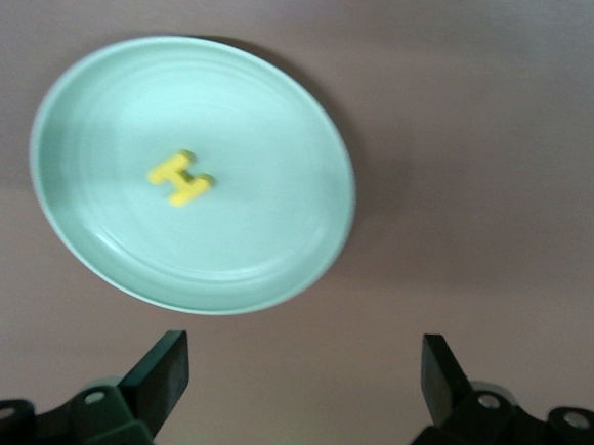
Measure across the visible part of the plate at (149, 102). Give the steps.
Real size: about 19.8 cm
Edge pixels: (43, 100), (341, 249)
Size in the image = sqrt((341 - 43)^2 + (249 - 100)^2) = 333 px
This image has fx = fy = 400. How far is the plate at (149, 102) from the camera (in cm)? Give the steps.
Distance = focal length * real size / size in the image = 400 * 19.8 / 333 = 23.8 cm
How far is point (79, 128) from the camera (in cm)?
24.5
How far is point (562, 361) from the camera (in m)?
0.39
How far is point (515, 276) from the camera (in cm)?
33.3
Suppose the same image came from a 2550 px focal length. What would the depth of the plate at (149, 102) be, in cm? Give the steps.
Distance = focal length * real size / size in the image = 2550 * 19.8 / 333 = 151.6 cm
